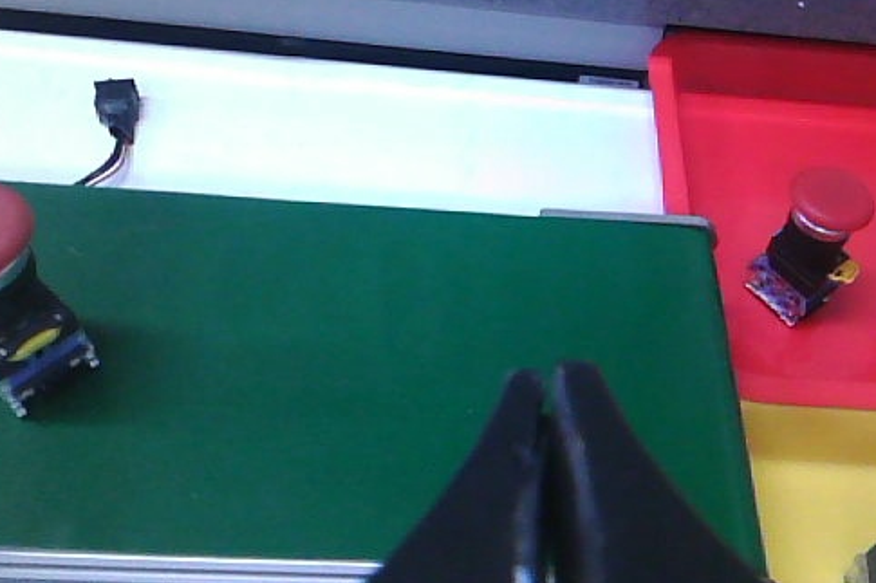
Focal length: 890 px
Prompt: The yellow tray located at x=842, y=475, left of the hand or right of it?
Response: right

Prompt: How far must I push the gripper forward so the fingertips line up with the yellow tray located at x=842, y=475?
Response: around 22.4 cm

